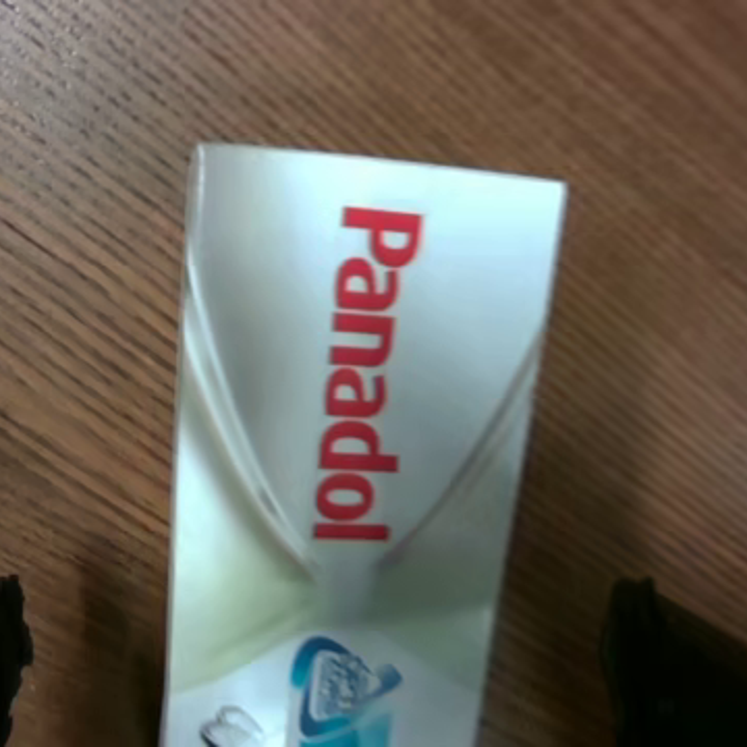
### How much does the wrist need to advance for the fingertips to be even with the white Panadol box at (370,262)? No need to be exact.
Approximately 2 cm.

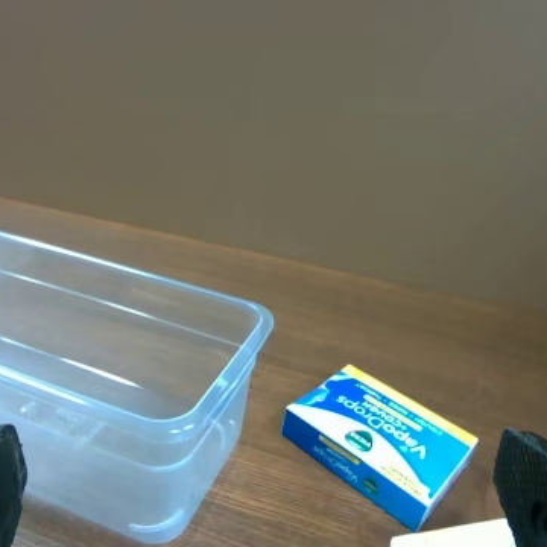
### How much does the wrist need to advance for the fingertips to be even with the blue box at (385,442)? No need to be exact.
Approximately 18 cm.

